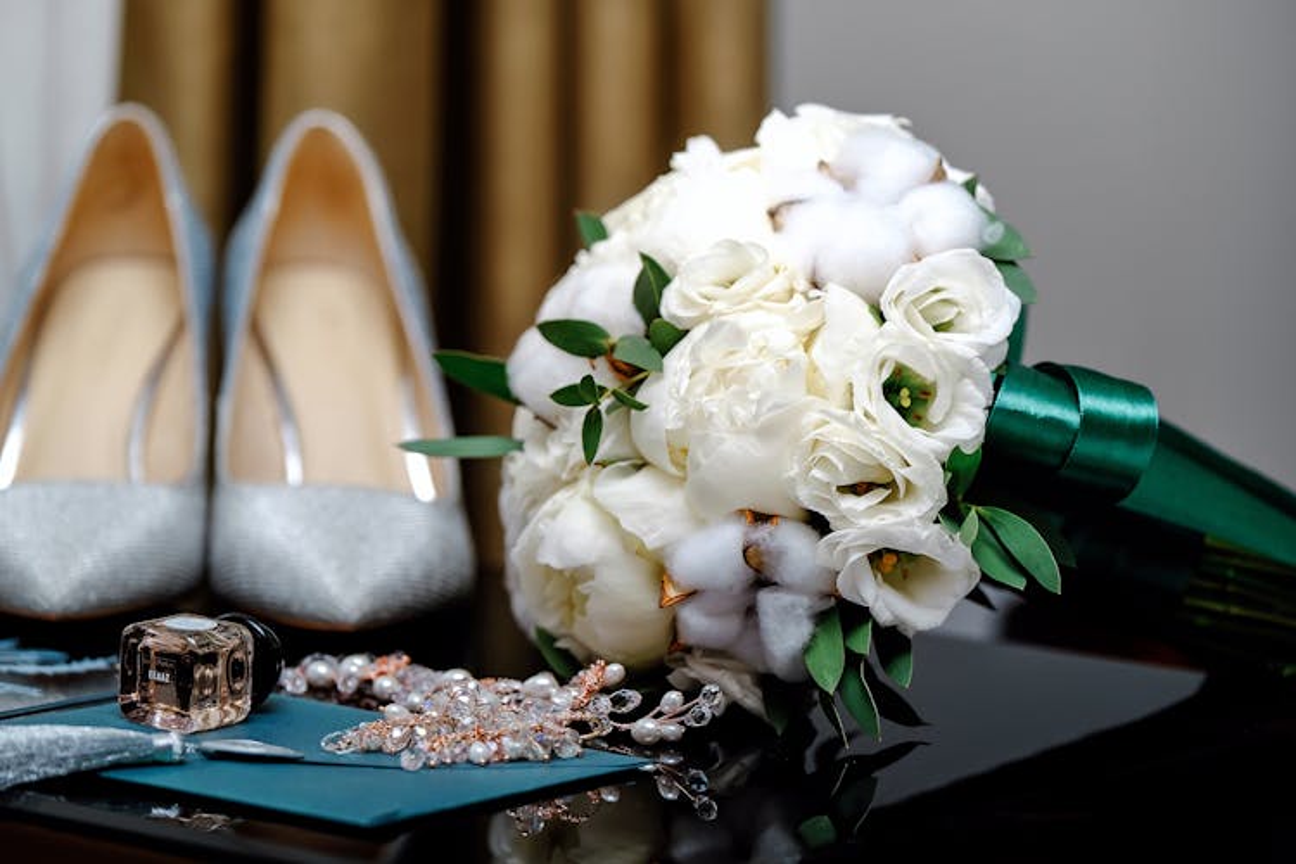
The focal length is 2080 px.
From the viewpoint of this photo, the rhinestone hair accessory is 481 mm away.
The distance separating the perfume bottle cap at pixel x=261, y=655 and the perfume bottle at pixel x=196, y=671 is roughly 25 mm.
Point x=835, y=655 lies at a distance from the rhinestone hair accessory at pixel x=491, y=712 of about 81 mm.
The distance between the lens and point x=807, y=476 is 482 mm.
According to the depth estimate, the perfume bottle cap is 493 mm from the camera.
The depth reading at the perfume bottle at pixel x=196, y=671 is 470 mm.
